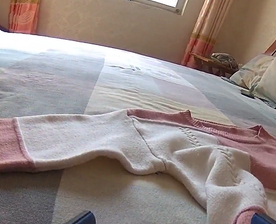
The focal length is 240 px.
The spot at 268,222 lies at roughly 9.7 cm from the camera.
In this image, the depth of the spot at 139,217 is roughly 20.0 cm.
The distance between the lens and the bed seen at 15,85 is 43.4 cm.
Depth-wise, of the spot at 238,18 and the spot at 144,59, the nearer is the spot at 144,59.
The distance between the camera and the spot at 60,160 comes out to 22.7 cm.
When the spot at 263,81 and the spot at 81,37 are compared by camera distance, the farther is the spot at 81,37.
